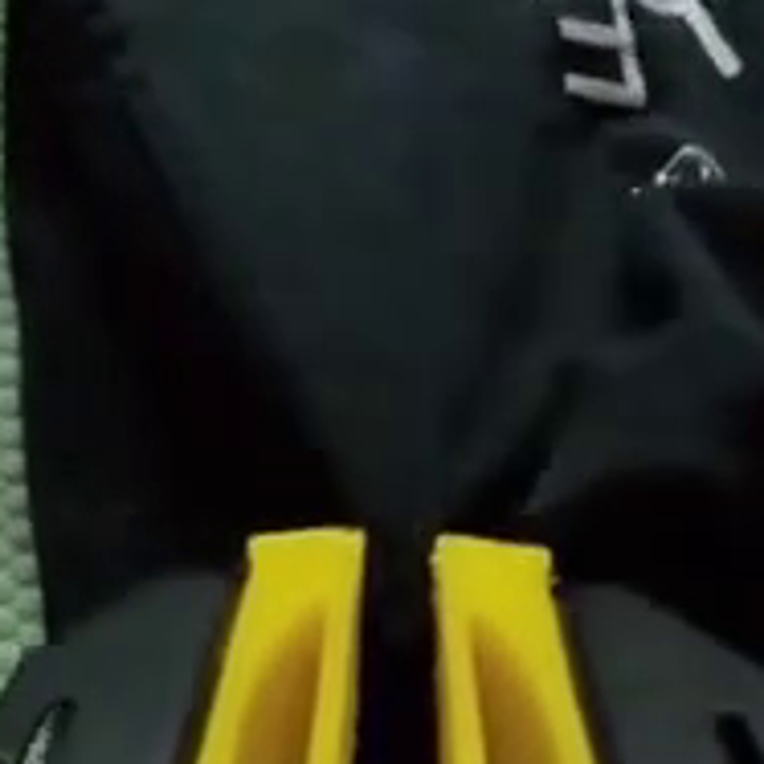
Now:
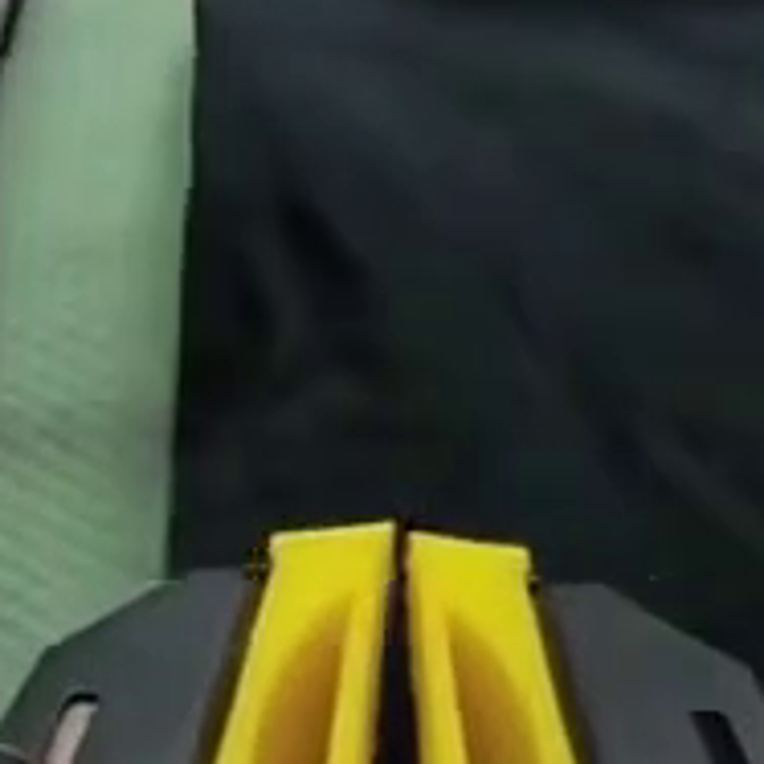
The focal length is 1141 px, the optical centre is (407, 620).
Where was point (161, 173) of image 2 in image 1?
out of view
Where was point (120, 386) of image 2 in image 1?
out of view
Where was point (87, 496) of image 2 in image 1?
out of view
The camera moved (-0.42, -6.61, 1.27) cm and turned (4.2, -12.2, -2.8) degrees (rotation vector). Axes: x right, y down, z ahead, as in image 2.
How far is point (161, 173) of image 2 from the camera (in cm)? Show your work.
Match in image 1: out of view, so can't triangulate
Depth by eye ≈ 30.5 cm
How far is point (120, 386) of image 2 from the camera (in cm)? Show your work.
Match in image 1: out of view, so can't triangulate
Depth by eye ≈ 28.2 cm
